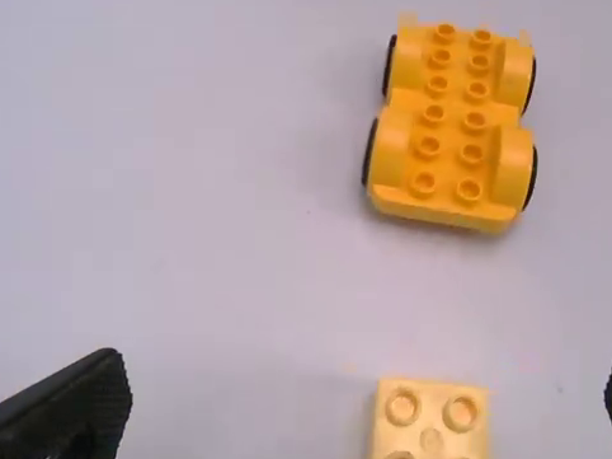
Prompt: Is it a move to the right to line the TCP up with the block? Format: JSON
Response: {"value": true}

Prompt: gripper pushed 0.4 in where it points... still short of the block? Format: JSON
Response: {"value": true}

Prompt: vertical gripper-frame offset to the block? [inches] Format: JSON Positive means up.
Response: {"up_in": -1.9}

